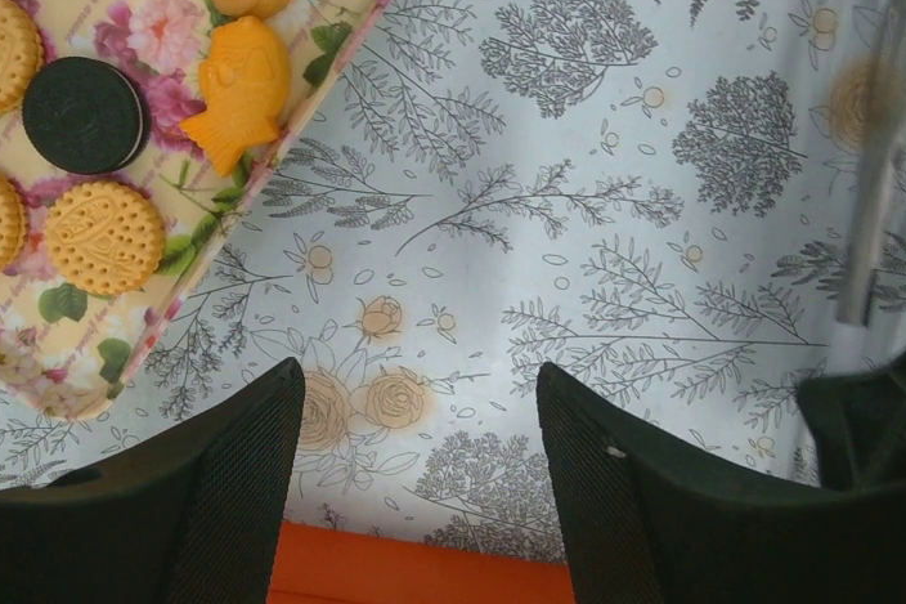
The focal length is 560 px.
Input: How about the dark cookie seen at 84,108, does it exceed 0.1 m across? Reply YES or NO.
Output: NO
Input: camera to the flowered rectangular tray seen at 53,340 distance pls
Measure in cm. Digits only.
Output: 24.9
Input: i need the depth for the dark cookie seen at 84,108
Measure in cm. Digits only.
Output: 22.0
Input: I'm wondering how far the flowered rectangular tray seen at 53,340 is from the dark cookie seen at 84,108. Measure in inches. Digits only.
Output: 4.1
